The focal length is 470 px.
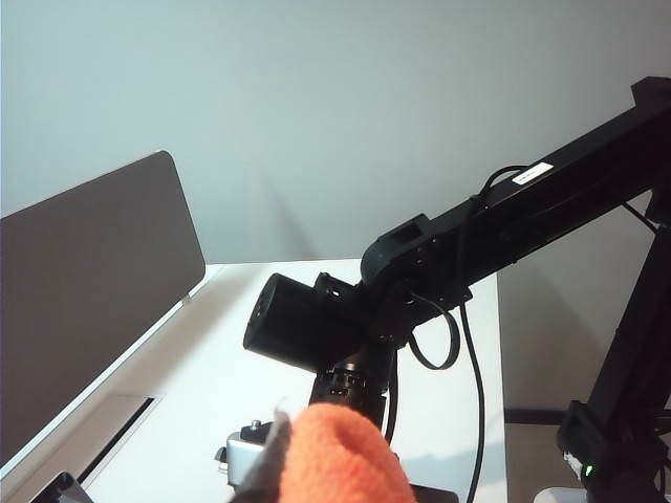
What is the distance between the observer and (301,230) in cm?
148.0

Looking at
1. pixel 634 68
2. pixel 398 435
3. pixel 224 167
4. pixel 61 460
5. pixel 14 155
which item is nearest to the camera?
pixel 398 435

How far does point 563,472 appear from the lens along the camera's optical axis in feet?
4.77

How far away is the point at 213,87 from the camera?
131.3 cm

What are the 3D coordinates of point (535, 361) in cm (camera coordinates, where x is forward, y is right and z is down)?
(154.0, 61.5, 34.9)

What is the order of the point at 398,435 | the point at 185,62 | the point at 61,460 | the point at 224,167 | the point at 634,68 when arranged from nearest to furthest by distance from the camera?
1. the point at 398,435
2. the point at 61,460
3. the point at 634,68
4. the point at 185,62
5. the point at 224,167

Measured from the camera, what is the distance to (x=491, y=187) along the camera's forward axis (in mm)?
371

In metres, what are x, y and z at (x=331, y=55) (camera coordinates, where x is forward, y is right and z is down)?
(1.204, -0.032, -0.499)

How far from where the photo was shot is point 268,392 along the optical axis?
30.45 inches

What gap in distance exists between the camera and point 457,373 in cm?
74.0

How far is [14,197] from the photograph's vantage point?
1.64 m

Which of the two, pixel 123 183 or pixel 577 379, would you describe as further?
pixel 577 379

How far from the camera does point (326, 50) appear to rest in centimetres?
120.2

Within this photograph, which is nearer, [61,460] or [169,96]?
[61,460]

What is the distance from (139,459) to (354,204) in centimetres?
89.6

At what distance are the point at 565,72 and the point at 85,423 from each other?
1.22 m

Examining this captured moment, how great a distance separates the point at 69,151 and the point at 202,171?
0.45 m

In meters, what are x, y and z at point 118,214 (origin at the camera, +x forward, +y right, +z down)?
(0.908, -0.428, -0.073)

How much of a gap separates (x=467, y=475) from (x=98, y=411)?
605 millimetres

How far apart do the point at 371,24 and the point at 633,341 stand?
0.99 metres

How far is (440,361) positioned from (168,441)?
436 millimetres

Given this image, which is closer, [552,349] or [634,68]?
[634,68]

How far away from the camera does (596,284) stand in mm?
1363
